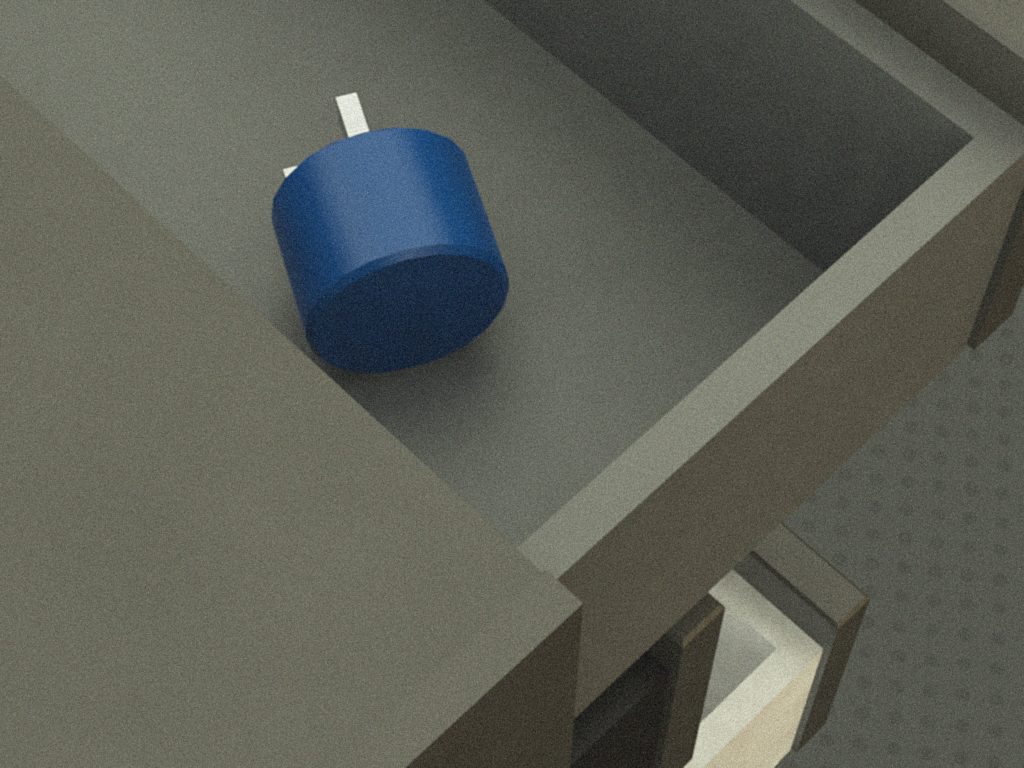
What's the distance between pixel (x=660, y=180) and the plug @ (x=387, y=247)? -> They're about 3in apart.
Please estimate how far pixel (x=274, y=201) lies from pixel (x=131, y=193). -> Roughly 2in.
What's the spatial distance between pixel (x=625, y=367) and pixel (x=503, y=382)? -> My estimate is 1in.
